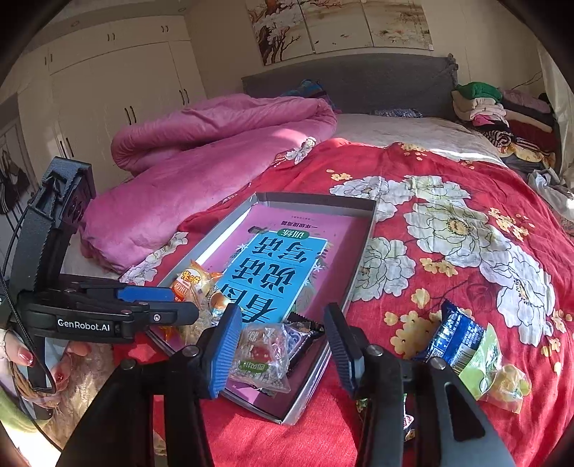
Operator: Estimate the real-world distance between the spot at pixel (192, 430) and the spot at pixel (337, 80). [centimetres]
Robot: 222.2
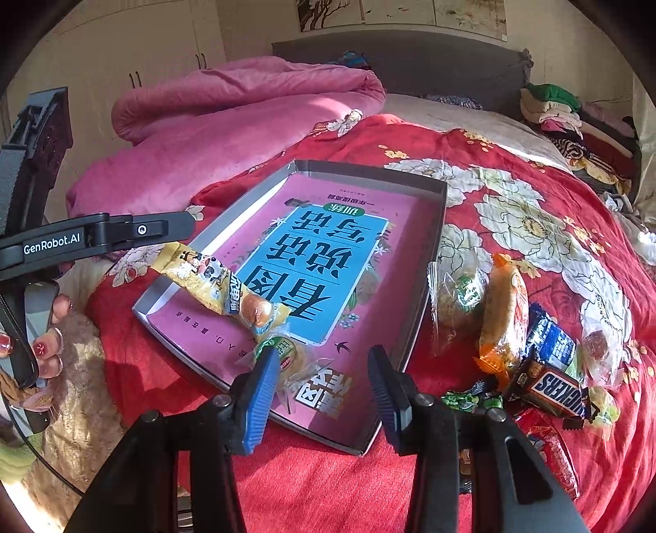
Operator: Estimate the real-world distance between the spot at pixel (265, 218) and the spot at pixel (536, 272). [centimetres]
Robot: 31.0
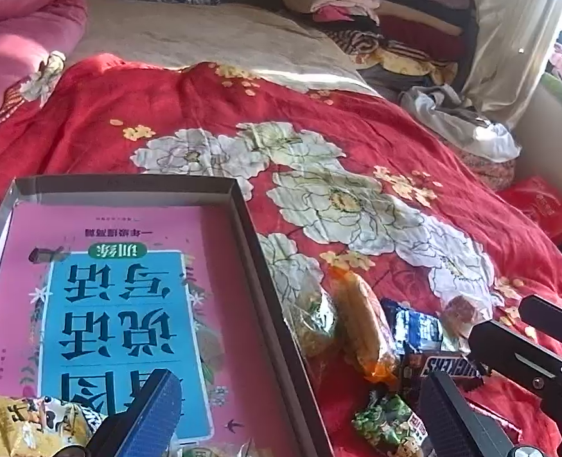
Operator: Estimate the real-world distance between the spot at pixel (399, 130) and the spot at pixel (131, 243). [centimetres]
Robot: 55.7
